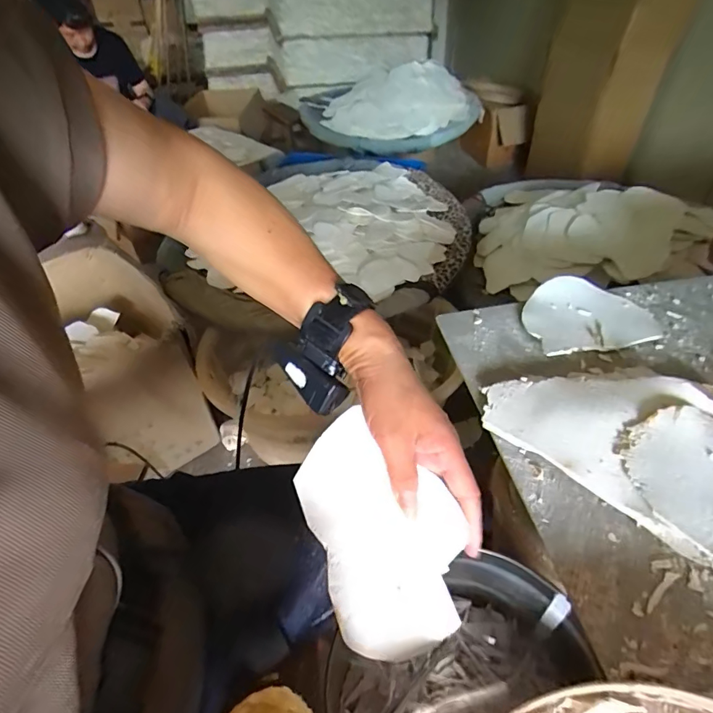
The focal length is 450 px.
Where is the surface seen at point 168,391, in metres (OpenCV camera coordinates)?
(-0.402, 0.074, 0.955)

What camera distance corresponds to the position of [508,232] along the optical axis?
1178 mm

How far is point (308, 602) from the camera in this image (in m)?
0.40

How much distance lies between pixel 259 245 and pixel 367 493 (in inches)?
7.86

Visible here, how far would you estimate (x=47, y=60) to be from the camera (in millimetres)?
211

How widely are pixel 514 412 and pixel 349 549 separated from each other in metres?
0.23

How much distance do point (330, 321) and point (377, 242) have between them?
3.009 feet

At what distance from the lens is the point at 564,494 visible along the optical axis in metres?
0.40

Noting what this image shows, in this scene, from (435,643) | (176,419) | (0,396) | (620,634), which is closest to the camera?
(0,396)

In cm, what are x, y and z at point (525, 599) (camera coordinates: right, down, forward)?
(21.1, 30.4, 56.1)

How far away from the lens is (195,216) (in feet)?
1.08

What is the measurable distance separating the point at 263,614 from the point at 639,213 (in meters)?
1.10

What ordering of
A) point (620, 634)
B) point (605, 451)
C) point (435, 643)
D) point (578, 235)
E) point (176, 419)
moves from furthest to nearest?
point (578, 235) → point (176, 419) → point (605, 451) → point (620, 634) → point (435, 643)

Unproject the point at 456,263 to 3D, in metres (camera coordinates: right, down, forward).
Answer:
(0.249, -0.232, 1.119)

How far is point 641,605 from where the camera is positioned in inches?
13.18

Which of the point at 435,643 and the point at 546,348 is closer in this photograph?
the point at 435,643

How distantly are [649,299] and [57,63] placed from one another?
64.4 centimetres

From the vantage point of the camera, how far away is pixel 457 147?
2638 mm

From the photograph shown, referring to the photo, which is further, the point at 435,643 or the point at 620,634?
the point at 620,634

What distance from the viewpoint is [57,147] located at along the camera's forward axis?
22.2 centimetres

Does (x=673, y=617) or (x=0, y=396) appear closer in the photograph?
(x=0, y=396)

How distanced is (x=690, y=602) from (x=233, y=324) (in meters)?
0.95

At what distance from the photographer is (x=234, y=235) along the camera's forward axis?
33.3cm
